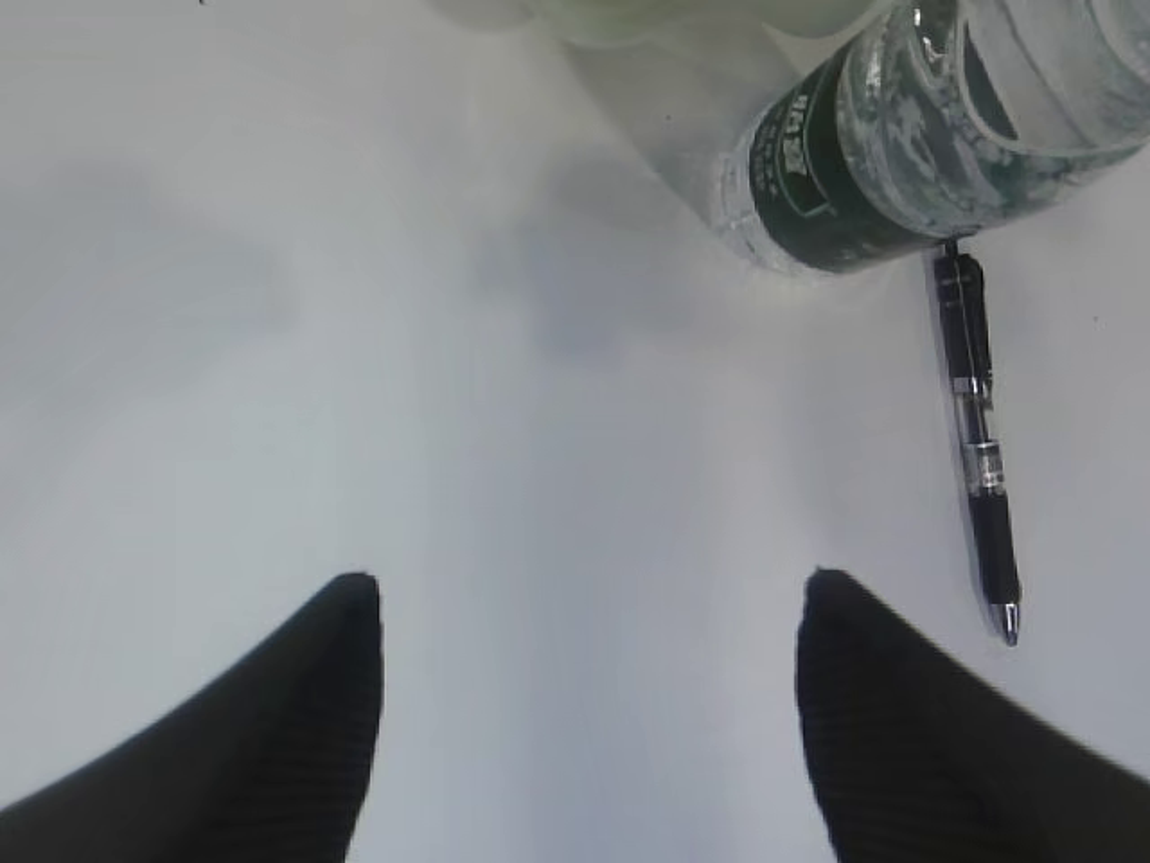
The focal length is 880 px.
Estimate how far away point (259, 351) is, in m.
0.267
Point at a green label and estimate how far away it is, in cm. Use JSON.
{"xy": [813, 205], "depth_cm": 23.1}
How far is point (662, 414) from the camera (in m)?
0.293
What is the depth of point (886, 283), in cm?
31.1
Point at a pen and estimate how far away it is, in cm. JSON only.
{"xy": [960, 283], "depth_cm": 30.7}
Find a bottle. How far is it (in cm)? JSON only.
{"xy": [964, 115], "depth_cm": 17.4}
